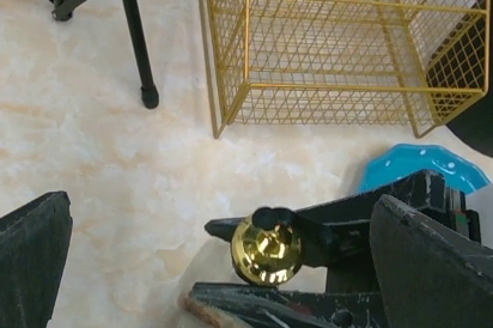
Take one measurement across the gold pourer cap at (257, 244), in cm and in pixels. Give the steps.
Physical span ~ 3.5 cm
Edge pixels: (238, 225), (290, 277)
Apparent span = sqrt((290 - 238)**2 + (277 - 225)**2) = 74 px
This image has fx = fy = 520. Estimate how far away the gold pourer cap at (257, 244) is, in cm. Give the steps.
Depth = focal length * physical span / apparent span = 520 * 3.5 / 74 = 24.6 cm
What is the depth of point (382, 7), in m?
0.70
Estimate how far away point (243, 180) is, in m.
0.55
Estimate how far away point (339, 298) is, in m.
0.23
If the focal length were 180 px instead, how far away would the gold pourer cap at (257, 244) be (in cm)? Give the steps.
Depth = focal length * physical span / apparent span = 180 * 3.5 / 74 = 8.5 cm
